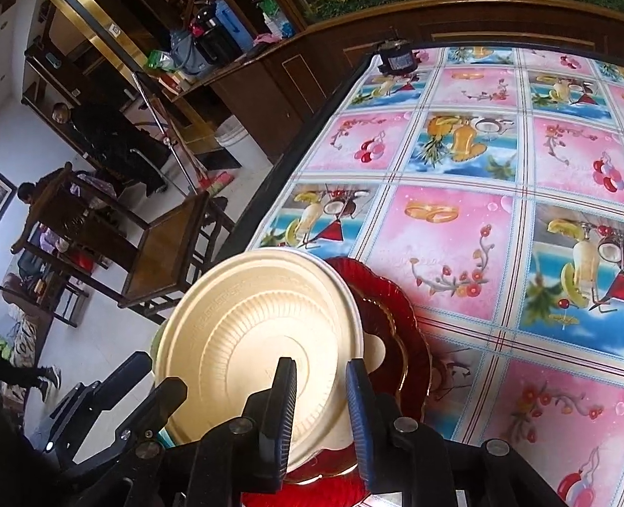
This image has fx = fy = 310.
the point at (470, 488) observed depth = 5.6 cm
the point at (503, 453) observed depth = 5.8 cm
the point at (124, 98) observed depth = 324.5 cm
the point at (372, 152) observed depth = 37.5 cm
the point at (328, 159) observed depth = 41.0 cm
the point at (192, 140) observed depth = 211.2 cm
